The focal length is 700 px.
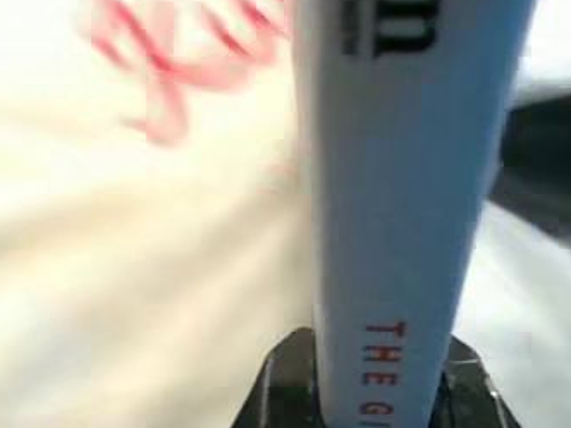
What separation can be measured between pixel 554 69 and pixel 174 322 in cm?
15.9

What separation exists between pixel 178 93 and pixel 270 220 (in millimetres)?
49

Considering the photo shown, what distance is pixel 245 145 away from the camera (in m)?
0.211

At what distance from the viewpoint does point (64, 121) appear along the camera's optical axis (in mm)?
204

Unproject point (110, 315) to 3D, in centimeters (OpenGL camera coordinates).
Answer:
(-4.4, -2.6, -18.1)

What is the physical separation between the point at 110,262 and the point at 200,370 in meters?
0.037

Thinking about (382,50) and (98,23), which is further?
(98,23)

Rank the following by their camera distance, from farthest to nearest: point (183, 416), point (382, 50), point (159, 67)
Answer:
point (159, 67), point (183, 416), point (382, 50)

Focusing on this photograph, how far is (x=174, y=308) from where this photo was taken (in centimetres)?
18.5

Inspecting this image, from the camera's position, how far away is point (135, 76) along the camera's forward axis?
215 mm

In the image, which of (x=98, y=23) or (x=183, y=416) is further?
(x=98, y=23)

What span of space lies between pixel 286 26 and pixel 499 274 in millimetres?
105

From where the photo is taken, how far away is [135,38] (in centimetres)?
22.2

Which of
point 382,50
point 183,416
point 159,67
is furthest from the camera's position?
point 159,67

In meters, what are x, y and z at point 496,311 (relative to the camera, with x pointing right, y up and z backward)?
(0.059, -0.028, -0.195)

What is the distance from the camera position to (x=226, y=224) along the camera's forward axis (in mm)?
198

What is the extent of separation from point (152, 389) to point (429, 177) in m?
0.137

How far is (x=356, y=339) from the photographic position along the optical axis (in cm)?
6.5

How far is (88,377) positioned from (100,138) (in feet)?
0.223

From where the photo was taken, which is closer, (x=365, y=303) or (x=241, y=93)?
(x=365, y=303)

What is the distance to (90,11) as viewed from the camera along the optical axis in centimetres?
22.4

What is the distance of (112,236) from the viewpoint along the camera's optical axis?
0.623 ft

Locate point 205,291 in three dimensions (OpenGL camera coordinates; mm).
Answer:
(-21, -21, -188)
